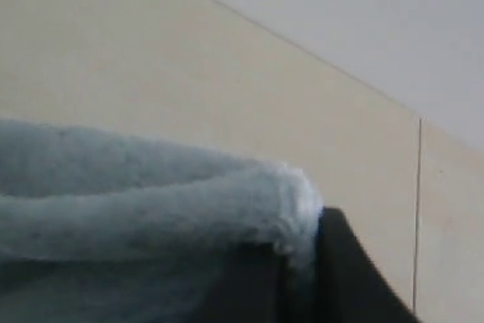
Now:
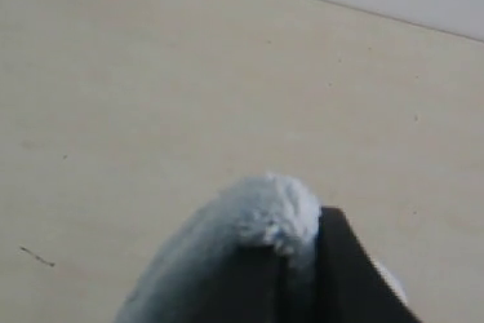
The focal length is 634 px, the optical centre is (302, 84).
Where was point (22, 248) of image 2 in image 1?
out of view
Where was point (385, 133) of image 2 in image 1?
[216, 79]
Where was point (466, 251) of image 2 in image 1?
[253, 158]
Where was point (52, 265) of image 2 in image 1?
out of view
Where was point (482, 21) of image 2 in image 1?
[293, 29]
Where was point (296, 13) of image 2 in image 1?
out of view
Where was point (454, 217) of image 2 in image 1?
[250, 138]
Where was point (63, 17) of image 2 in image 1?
out of view
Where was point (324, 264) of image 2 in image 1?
on the gripper
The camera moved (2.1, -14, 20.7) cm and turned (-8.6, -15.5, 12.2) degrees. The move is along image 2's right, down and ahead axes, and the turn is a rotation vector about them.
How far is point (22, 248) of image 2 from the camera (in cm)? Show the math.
Match in image 1: out of view, so can't triangulate
Depth ≈ 36.8 cm
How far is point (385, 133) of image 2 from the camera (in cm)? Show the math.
Match in image 1: (216, 79)
Lens distortion: small
Corrected for the turn = (216, 79) rotated by (8.6, 15.5, -12.2) degrees = (378, -17)
Parallax in y = -17 - 133 = -150 px
Pixels from centre = -17 - 84 = -101 px
Depth = (focal length * move down - pixels from centre * move ahead) / parallax = (634 * (-14) - (-101) * 20.7) / (-150) = (-8876 - (-2090.7)) / (-150) = -6785.3 / (-150) = 45.2 cm
